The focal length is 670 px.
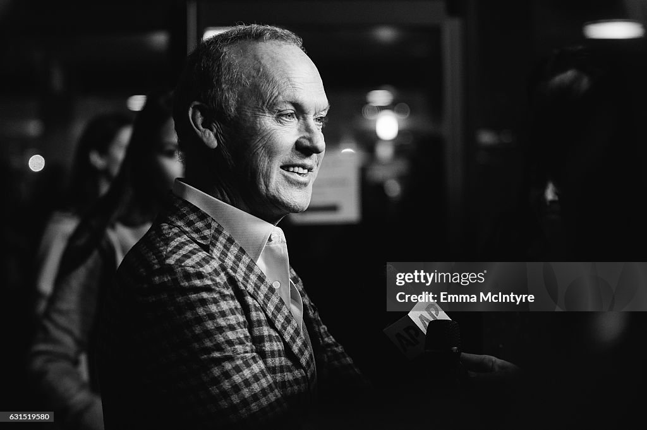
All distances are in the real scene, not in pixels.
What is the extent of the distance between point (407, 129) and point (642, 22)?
1.00m

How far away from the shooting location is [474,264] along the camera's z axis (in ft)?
4.17

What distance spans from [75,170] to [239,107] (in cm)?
145

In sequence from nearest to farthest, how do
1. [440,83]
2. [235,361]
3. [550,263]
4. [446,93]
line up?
1. [235,361]
2. [550,263]
3. [446,93]
4. [440,83]

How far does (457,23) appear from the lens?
186cm

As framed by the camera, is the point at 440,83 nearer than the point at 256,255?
No

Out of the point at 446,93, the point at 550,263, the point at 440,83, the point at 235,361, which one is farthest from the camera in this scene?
the point at 440,83

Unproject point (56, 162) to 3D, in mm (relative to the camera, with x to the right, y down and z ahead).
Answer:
(-1017, -200, 2537)

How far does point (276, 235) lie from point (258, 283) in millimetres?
93

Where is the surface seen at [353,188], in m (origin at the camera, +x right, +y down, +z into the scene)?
(0.07, -0.06, 1.52)

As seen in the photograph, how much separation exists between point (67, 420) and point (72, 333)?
29 centimetres

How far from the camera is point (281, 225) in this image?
1.21 m

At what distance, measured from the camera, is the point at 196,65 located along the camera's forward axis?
1.01 metres

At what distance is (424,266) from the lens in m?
1.22

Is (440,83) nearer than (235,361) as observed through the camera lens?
No

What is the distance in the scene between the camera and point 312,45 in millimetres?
1546

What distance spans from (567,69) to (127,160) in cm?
106

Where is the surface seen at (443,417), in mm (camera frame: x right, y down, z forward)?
(216, 363, 1196)

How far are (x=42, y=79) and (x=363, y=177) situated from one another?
1480mm

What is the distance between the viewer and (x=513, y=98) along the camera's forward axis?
139 cm

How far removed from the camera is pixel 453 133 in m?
1.93

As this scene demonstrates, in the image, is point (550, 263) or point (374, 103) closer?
point (550, 263)

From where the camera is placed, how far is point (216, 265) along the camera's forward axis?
97 cm
